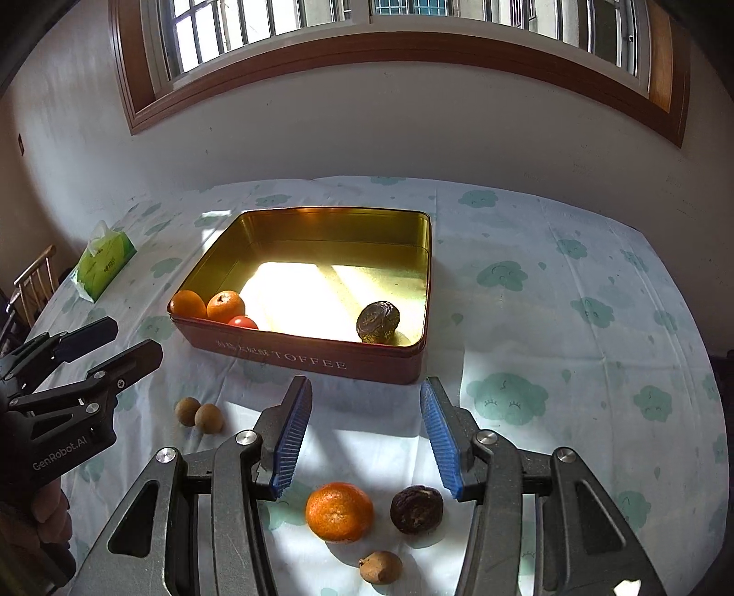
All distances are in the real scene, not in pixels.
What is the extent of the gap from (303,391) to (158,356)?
0.336 feet

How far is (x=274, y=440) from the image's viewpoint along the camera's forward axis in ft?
0.250

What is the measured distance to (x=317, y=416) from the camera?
0.203 meters

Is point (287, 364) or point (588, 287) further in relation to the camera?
point (588, 287)

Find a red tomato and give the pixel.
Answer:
[243,322]

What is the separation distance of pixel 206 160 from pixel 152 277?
480 mm

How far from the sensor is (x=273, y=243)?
35.2 cm

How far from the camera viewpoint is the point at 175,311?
0.219 metres

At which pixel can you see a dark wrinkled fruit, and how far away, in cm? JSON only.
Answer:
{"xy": [378, 321], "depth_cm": 22.5}

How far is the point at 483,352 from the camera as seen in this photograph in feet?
0.747

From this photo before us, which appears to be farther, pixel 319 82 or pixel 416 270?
pixel 319 82

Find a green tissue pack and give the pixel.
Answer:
(103, 263)

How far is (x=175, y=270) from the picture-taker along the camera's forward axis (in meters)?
0.344

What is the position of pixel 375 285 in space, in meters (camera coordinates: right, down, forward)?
(0.009, -0.027, 0.289)

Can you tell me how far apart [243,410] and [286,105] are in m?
0.610

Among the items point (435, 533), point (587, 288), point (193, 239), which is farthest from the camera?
point (193, 239)

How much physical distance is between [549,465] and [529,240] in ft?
1.131

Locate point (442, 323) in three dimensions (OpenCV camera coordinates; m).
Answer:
(0.069, 0.011, 0.251)

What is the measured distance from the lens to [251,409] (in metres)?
0.208

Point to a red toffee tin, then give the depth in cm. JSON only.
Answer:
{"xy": [312, 360], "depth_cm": 21.1}

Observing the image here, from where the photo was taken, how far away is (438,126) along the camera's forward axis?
0.462 meters

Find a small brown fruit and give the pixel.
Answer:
(380, 567)
